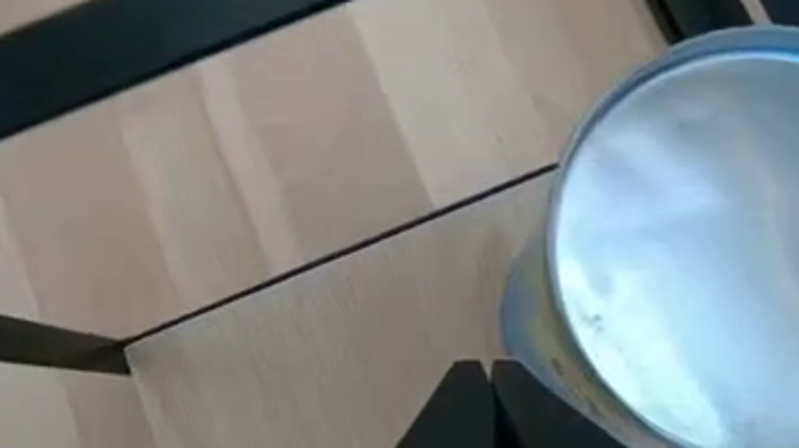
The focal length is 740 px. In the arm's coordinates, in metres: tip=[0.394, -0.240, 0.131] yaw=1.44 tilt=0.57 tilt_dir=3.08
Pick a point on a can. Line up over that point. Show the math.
Can: at (770, 253)
Going straight down, the gripper lands at: (469, 422)
Gap right in the image ≈ 0.045 m
Gap up in the image ≈ 0.023 m
Image right, in the arm's axes = (cos(yaw), sin(yaw)) = (cos(1.44), sin(1.44)) = (0.130, 0.991)
Image up, in the arm's axes = (-sin(yaw), cos(yaw)) = (-0.991, 0.130)
Move = gap right * image right + gap up * image up = 0.045 * (0.130, 0.991) + 0.023 * (-0.991, 0.130) = (-0.017, 0.048) m
New position = tip + move = (0.394, -0.240) + (-0.017, 0.048) = (0.377, -0.192) m
Distance to move = sqrt((-0.017)^2 + 0.048^2) = 0.051 m
Lined up before the move (within 0.02 m)? 0.051 >= 0.02, so no
